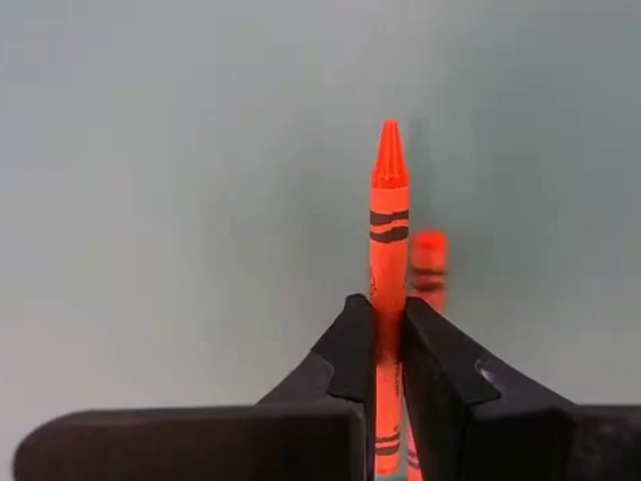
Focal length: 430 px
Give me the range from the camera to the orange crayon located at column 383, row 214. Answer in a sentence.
The orange crayon located at column 383, row 214 sits 9.2 centimeters from the camera.

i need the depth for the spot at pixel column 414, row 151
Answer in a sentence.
The estimated depth of the spot at pixel column 414, row 151 from the camera is 10.8 centimeters.

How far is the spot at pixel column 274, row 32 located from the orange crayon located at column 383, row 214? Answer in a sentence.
The estimated distance from the orange crayon located at column 383, row 214 to the spot at pixel column 274, row 32 is 5.3 centimeters.

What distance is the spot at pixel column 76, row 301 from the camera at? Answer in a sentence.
Looking through the camera, the spot at pixel column 76, row 301 is about 14.4 centimeters away.

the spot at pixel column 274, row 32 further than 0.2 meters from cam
No.

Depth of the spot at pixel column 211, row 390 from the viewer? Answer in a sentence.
From the lens, the spot at pixel column 211, row 390 is about 14.6 centimeters away.

